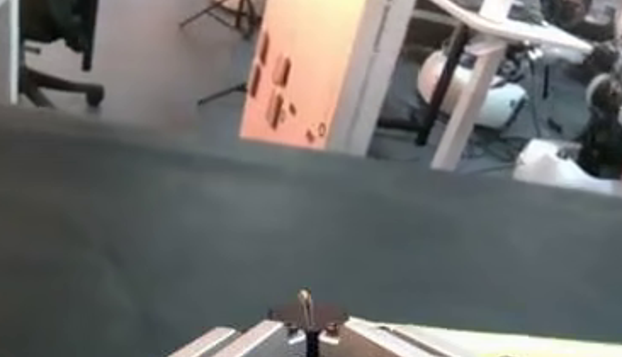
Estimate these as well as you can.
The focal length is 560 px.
Is the point at <160, 317> more than 10 inches from where the picture was taken?
Yes.
Tell me: the point at <553, 284> or the point at <68, 63>, which is nearer the camera? Reply in plain English.
the point at <553, 284>
Between the point at <320, 235> and the point at <532, 113>, which is at greater depth? Reply in plain English.
The point at <532, 113>, it's more distant.
is the point at <194, 31> behind the point at <561, 277> depth-wise
Yes.
Estimate the distance that separates the point at <68, 63> and the point at <553, 284>. Round it. Reply in plain English.
Approximately 93 inches.
